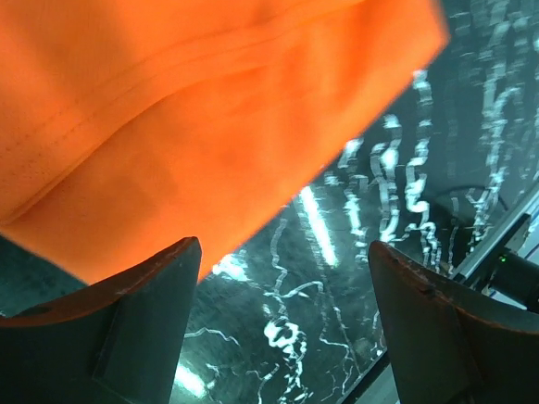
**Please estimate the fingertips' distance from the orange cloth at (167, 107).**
About 7.6 cm.

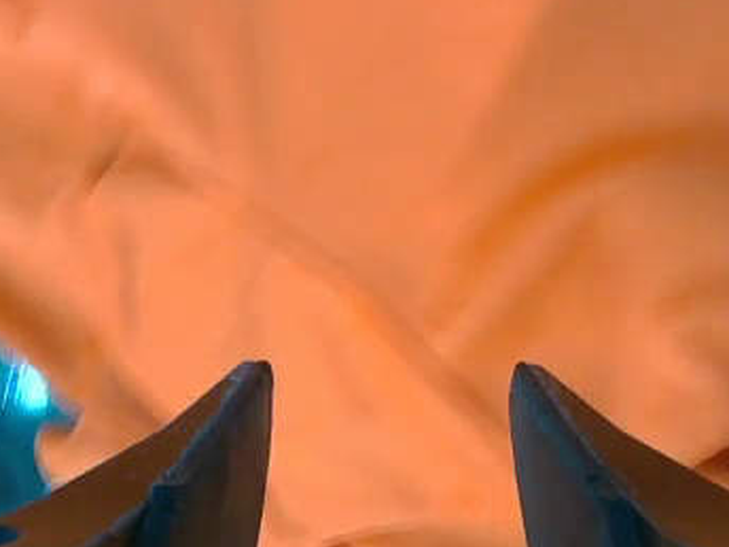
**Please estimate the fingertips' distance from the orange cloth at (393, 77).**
About 9.8 cm.

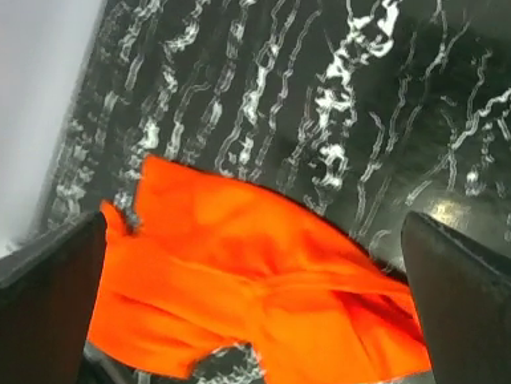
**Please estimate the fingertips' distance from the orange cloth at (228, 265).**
About 40.8 cm.

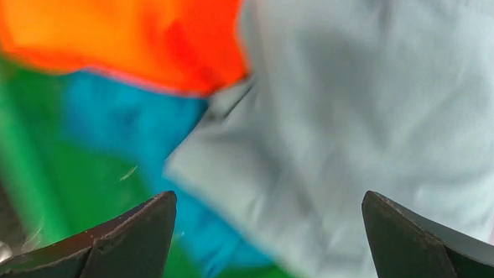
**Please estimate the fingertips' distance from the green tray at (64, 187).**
About 14.3 cm.

